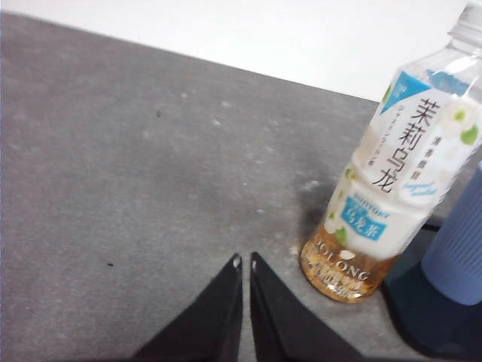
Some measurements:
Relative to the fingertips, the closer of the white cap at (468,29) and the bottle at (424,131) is the bottle.
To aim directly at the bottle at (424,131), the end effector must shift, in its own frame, up.
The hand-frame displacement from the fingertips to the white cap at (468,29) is 117 mm to the right, 83 mm up and 94 mm forward.
